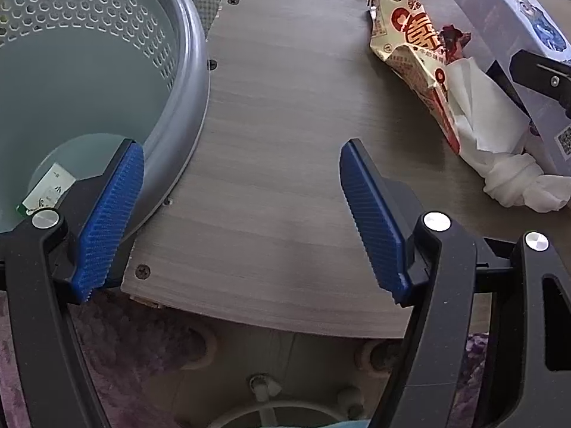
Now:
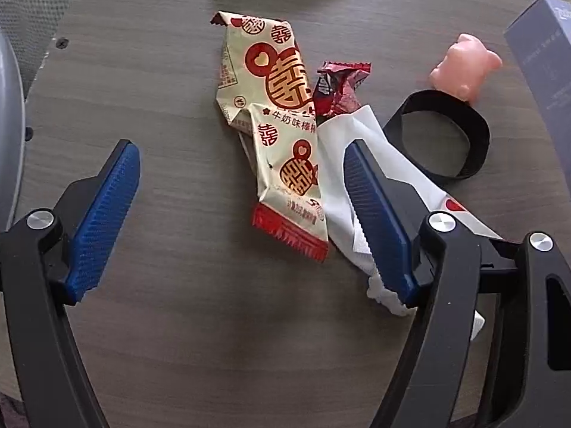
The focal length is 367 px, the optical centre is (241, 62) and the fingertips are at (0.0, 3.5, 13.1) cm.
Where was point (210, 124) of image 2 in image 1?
[363, 65]
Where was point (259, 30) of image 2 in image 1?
out of view
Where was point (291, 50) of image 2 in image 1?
[422, 14]
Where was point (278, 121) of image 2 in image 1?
[423, 55]
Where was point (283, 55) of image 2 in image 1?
[416, 17]
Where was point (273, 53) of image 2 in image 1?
[409, 16]
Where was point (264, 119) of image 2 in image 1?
[416, 53]
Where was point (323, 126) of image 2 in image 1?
[449, 65]
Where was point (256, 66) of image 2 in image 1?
[399, 24]
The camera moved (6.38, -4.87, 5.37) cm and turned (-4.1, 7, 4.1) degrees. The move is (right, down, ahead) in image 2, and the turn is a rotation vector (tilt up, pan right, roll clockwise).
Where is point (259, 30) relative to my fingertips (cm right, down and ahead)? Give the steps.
In image 1: out of view, so can't triangulate
Estimated depth ≈ 17.5 cm
Right of the camera = (x − centre x) × depth / focal length = (259 − 241) × 17.5 / 367 = 0.9 cm
Down from the camera = (y − centre y) × depth / focal length = (30 − 62) × 17.5 / 367 = -1.5 cm
From the fingertips = (right, down, depth) − fingertips = (0.9, -1.5, 17.5) − (0.0, 3.5, 13.1) = (0.9, -5.0, 4.4) cm
Between the fingers? no
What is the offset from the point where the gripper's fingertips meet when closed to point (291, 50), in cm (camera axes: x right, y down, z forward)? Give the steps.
In image 1: (422, 14)
Lens distortion: too large to triangulate
Estimated depth ≈ 17.1 cm
Right of the camera = (x − centre x) × depth / focal length = (291 − 241) × 17.1 / 367 = 2.3 cm
Down from the camera = (y − centre y) × depth / focal length = (50 − 62) × 17.1 / 367 = -0.6 cm
From the fingertips = (right, down, depth) − fingertips = (2.3, -0.6, 17.1) − (0.0, 3.5, 13.1) = (2.3, -4.1, 4.0) cm
Between the fingers? no
